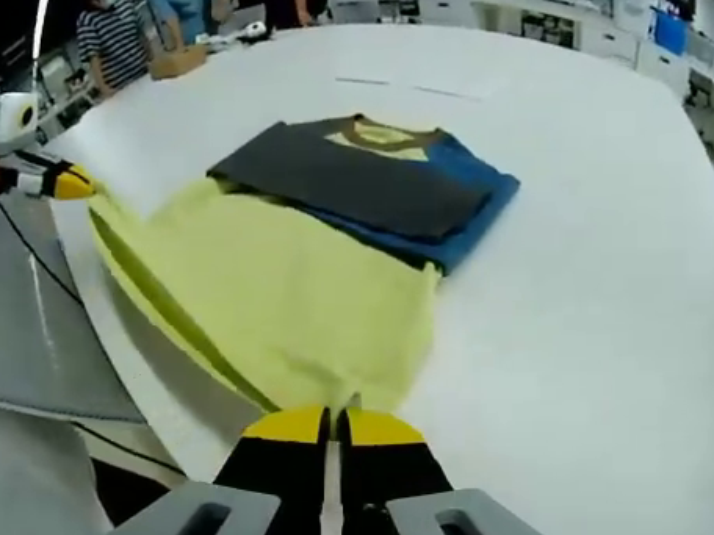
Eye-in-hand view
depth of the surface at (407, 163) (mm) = 340
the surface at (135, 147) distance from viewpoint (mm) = 542
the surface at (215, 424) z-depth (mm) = 189
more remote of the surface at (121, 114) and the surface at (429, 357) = surface at (121, 114)
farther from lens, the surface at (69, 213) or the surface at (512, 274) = surface at (69, 213)
